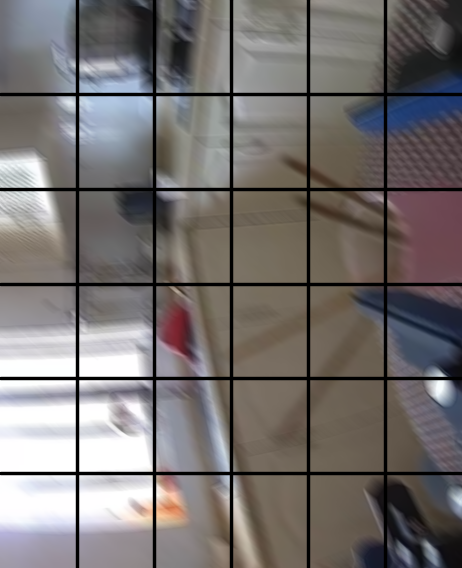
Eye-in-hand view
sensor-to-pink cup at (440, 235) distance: 0.26 metres
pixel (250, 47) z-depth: 0.99 metres
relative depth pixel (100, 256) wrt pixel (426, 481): 1.04 metres
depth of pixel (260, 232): 1.62 metres
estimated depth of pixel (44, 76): 1.48 metres
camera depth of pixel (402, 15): 0.33 metres
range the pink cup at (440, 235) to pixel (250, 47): 0.95 metres
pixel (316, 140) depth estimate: 1.36 metres
